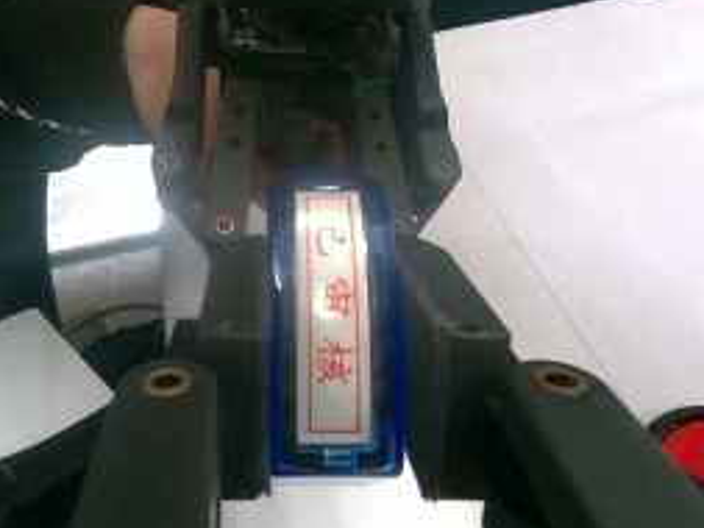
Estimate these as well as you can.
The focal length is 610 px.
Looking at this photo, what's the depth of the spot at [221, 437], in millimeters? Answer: 76 mm
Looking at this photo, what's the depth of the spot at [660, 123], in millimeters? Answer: 424 mm
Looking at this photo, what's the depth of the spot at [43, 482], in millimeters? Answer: 58 mm
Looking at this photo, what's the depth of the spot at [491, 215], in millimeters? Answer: 369 mm
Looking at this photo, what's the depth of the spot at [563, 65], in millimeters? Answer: 476 mm
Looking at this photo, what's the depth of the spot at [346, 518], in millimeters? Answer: 248 mm
